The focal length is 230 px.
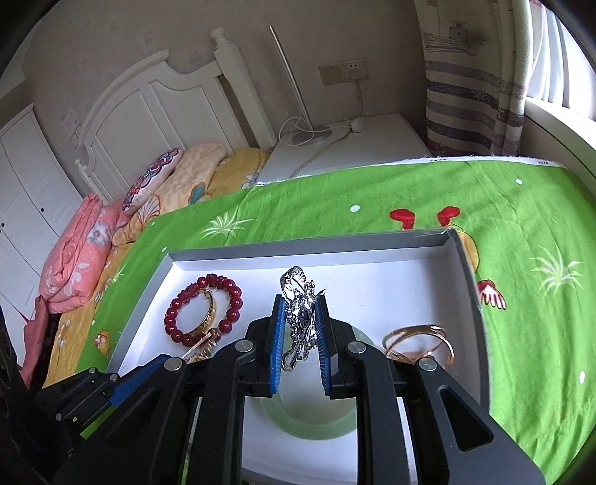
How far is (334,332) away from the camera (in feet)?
0.286

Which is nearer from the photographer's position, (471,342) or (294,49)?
(471,342)

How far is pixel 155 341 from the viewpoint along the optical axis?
0.190 metres

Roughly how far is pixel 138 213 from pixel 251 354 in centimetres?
95.7

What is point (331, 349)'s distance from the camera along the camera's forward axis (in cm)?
7.7

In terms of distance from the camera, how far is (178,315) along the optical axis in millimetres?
203

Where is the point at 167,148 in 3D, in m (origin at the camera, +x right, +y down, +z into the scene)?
(-0.685, -0.505, 0.956)

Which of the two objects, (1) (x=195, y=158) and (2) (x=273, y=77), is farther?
(1) (x=195, y=158)

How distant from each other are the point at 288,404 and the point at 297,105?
907mm

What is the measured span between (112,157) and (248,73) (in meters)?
1.037

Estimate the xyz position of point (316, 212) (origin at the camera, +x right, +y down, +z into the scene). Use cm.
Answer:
(1.8, -3.8, 25.1)

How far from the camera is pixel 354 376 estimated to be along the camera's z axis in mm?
66

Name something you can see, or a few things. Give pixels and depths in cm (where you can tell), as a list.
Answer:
- green printed cloth [409, 194]: 22.2 cm
- thin rose-gold cuff [418, 341]: 12.6 cm
- silver filigree bracelet [298, 313]

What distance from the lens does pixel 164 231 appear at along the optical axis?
0.353 metres

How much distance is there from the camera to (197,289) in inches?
8.33

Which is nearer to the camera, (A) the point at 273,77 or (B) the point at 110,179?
(A) the point at 273,77

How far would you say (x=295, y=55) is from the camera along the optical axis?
637 millimetres
